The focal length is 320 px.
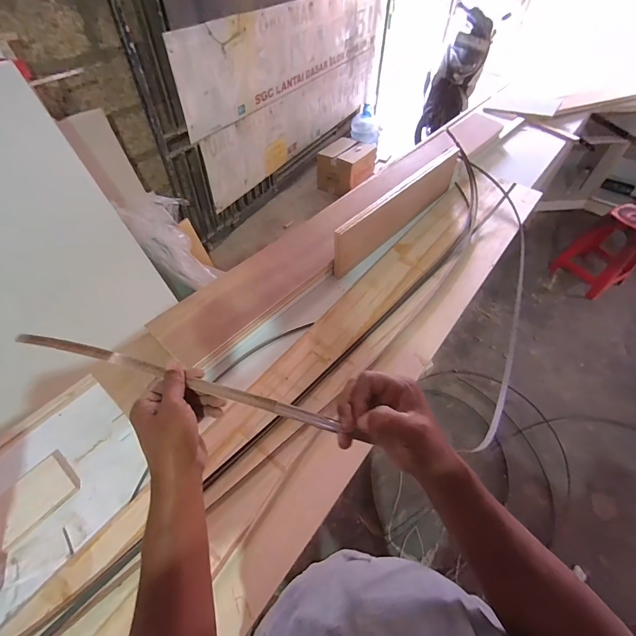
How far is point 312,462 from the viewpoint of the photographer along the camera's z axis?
0.672 metres

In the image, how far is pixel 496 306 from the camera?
82.14 inches

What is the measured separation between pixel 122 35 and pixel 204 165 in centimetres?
71.8

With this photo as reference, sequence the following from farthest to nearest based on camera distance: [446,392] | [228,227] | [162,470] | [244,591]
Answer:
[228,227] > [446,392] > [244,591] > [162,470]

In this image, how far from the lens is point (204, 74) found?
1817 mm

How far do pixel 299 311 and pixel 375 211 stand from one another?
1.344 feet

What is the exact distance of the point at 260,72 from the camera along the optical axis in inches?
88.50

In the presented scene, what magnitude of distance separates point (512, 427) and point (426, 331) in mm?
995

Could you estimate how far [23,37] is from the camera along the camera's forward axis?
1300mm

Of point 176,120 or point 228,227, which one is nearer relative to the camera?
point 176,120

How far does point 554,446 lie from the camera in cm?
149.5

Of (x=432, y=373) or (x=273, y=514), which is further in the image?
(x=432, y=373)

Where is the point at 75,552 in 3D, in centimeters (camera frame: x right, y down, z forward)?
(-45.0, 43.4, 60.0)

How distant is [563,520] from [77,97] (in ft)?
9.239

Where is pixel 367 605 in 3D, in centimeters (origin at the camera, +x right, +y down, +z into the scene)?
(4.8, 27.7, 31.2)

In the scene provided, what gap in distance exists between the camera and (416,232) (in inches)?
46.79

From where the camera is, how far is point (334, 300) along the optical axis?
1.009 metres

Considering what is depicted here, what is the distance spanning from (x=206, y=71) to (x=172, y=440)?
2181mm

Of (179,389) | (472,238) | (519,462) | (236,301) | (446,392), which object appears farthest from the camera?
(446,392)

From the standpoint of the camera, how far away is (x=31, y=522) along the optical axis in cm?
62.8

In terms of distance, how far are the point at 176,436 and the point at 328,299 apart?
72.7 cm

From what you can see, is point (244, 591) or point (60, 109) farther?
point (60, 109)

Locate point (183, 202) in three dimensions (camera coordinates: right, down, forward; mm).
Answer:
(-813, -697, 1954)
